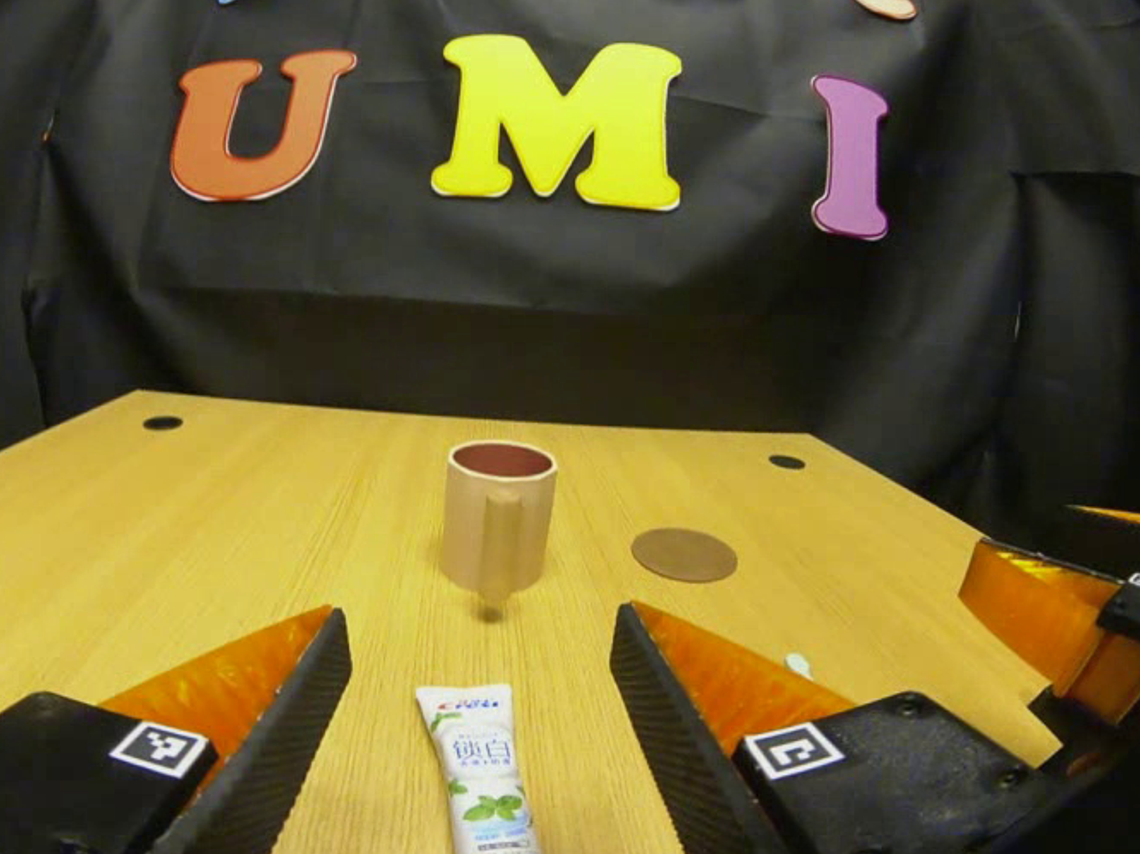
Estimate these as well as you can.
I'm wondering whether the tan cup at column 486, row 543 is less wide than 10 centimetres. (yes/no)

yes

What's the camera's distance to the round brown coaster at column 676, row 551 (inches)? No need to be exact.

about 16 inches

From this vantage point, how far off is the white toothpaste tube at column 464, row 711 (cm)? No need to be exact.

about 21 centimetres

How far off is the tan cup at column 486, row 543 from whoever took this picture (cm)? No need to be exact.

about 31 centimetres

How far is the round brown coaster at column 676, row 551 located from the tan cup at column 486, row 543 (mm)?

about 177 millimetres

